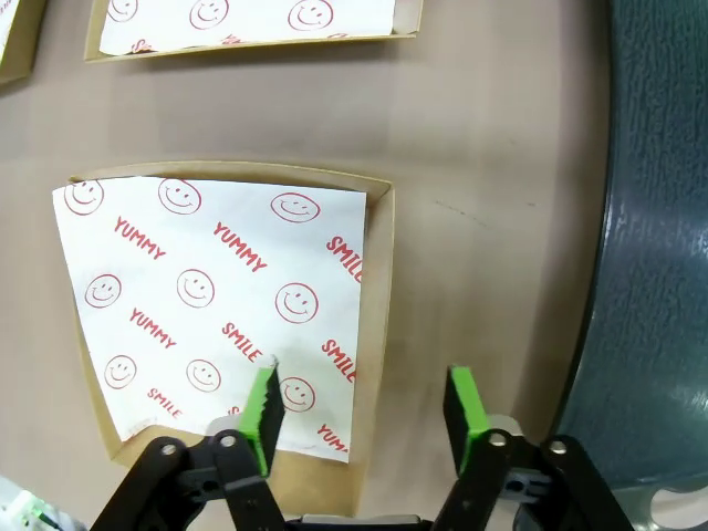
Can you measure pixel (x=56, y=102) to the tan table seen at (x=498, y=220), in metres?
0.224 metres.
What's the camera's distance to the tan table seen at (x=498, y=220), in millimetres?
151 millimetres.
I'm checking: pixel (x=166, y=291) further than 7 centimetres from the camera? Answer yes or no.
Yes.
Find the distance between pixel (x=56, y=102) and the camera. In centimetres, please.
15.5 centimetres.
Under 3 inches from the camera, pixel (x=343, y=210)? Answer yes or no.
No.
